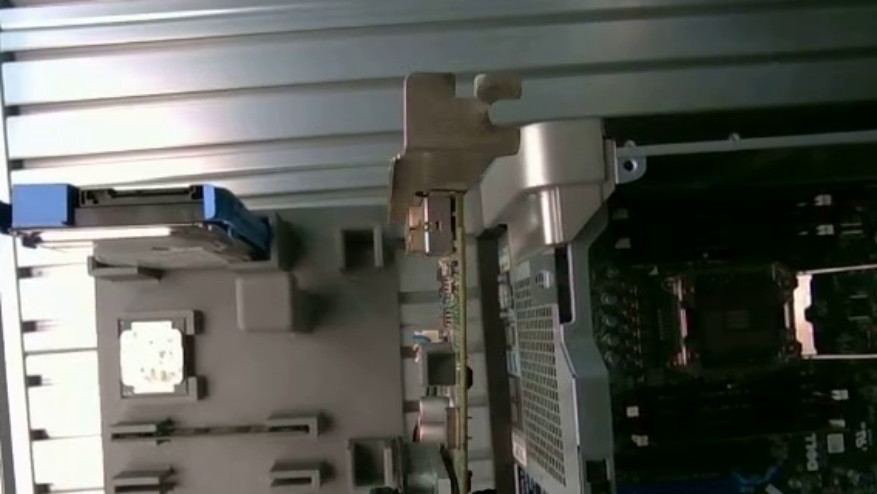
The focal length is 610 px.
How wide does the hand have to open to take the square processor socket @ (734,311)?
Something like 8.1 centimeters.
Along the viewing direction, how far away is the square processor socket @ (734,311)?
Maybe 42.9 centimeters.
